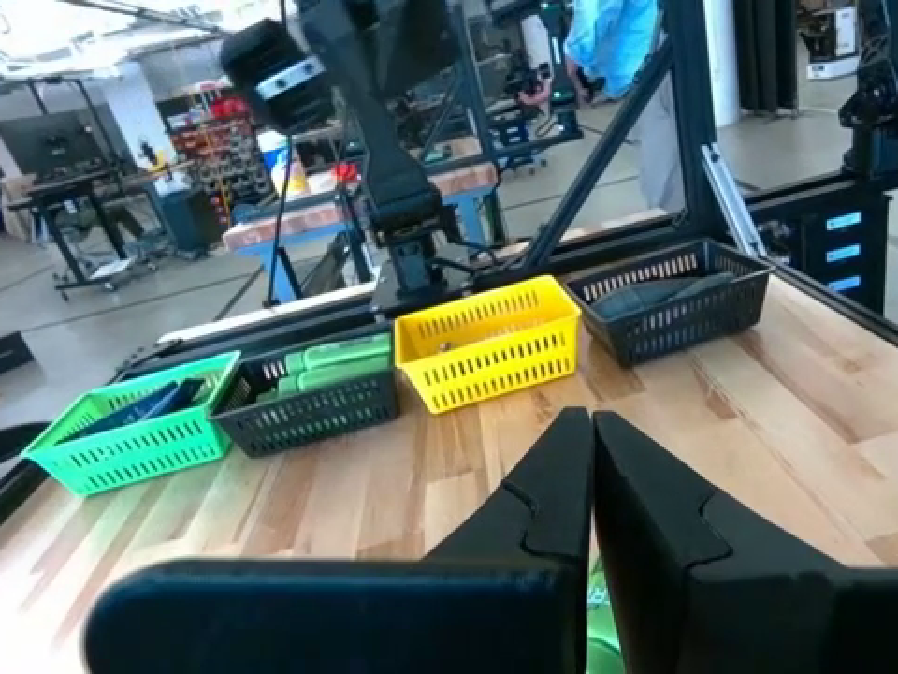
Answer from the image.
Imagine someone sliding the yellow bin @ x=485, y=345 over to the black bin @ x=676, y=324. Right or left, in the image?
right
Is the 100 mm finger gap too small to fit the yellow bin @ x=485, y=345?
Yes.
